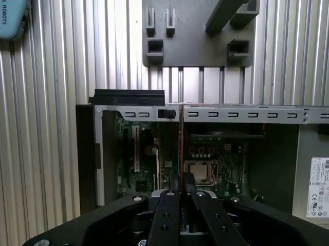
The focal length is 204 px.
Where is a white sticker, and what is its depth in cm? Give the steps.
Location: (320, 186)
Edges: (317, 157), (317, 218)
Size in the image = 218 − 157 = 61 px
Physical size ≈ 7.9 cm
Distance = focal length × physical size / size in the image = 204 × 7.9 / 61 = 26.4 cm
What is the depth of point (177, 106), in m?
0.22
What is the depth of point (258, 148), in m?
0.35
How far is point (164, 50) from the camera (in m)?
0.37
